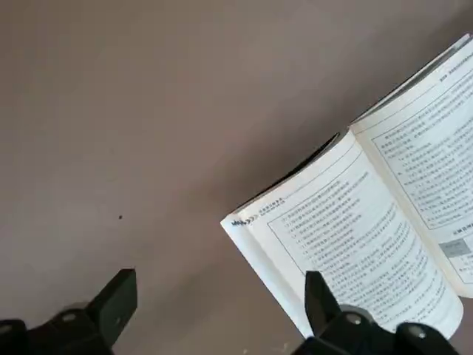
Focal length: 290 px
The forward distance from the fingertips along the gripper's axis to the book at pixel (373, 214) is 12.1 centimeters.
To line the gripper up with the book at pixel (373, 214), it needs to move 13.6 centimeters to the right.
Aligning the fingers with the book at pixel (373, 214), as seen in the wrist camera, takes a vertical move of 0.5 centimeters up.
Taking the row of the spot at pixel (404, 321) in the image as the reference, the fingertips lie above it.
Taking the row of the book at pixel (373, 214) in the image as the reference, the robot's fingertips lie below it.
